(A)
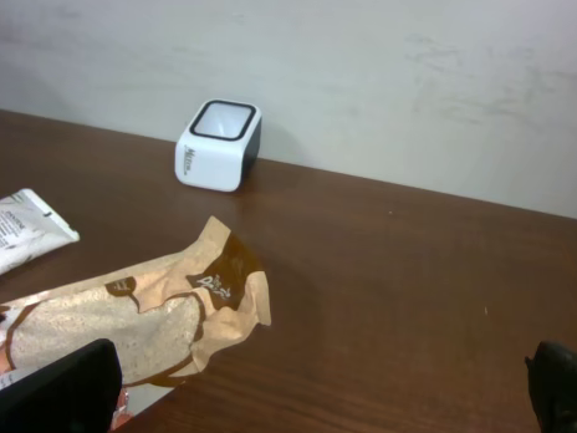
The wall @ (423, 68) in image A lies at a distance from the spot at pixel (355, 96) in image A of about 4.0 in.
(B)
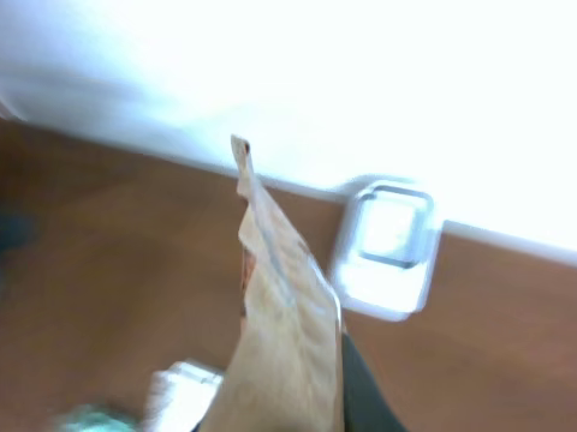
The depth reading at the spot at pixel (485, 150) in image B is 15.2 in.
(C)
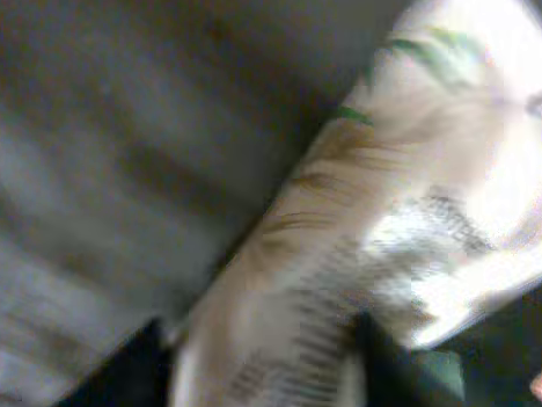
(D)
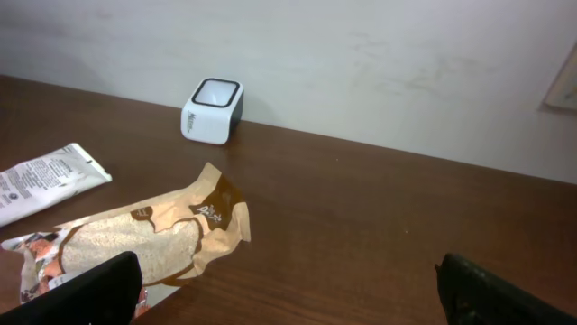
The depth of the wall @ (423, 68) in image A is 21.1 in.
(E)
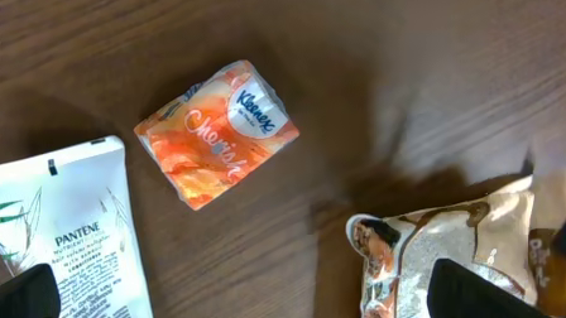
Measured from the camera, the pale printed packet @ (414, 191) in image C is 3.1 in away.
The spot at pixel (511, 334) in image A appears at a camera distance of 13.7 in.
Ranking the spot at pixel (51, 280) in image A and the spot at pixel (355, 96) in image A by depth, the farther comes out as the spot at pixel (355, 96) in image A.
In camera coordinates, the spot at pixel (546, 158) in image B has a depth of 14.3 in.
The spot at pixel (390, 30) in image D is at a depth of 20.5 in.
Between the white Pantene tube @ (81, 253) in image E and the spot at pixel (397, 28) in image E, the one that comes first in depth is the white Pantene tube @ (81, 253) in image E.
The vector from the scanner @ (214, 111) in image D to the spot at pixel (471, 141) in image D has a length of 19.7 in.
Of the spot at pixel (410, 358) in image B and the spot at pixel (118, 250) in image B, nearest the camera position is the spot at pixel (410, 358) in image B.
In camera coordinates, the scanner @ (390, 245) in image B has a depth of 16.1 in.
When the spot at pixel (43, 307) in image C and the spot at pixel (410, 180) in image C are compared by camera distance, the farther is the spot at pixel (43, 307) in image C.
